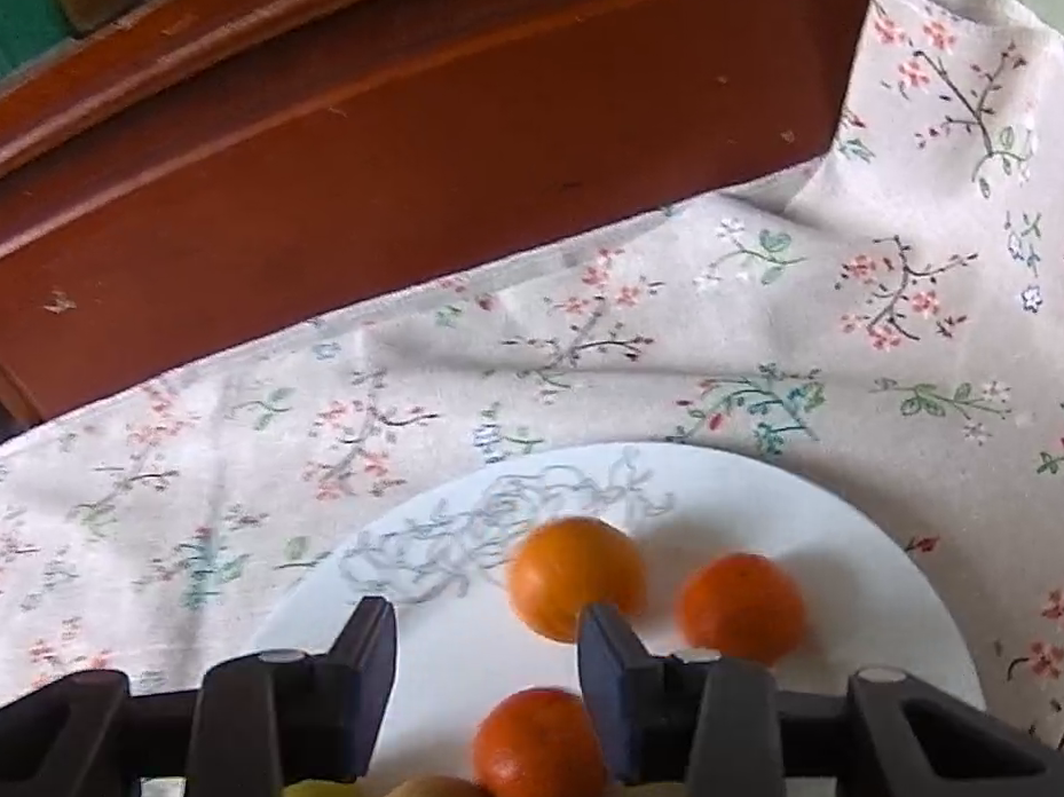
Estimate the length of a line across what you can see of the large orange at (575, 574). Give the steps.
Physical size ≈ 3.4 cm
Edge pixels: (510, 603), (637, 547)
Apparent size = √((637 − 510)² + (603 − 547)²) = 139 px
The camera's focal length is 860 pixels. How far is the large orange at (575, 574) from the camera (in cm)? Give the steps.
Distance = focal length × physical size / apparent size = 860 × 3.4 / 139 = 21.0 cm
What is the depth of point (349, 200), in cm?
32.4
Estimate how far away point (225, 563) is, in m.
0.299
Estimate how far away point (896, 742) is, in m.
0.072
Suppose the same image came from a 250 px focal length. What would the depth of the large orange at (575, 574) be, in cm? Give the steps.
Distance = focal length × physical size / apparent size = 250 × 3.4 / 139 = 6.1 cm
